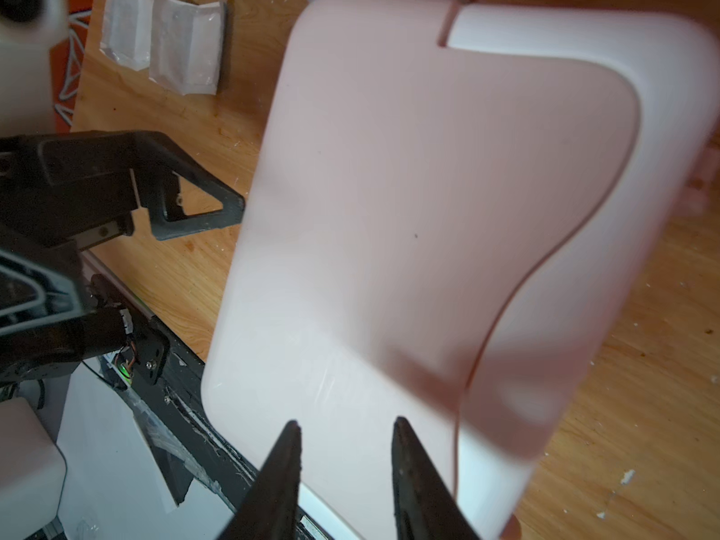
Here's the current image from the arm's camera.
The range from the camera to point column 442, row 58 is 10 cm.
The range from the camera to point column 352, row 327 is 12 cm.
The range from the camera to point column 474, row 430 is 11 cm.
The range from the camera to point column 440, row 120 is 10 cm.
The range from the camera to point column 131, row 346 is 43 cm.
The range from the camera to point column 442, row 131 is 10 cm.
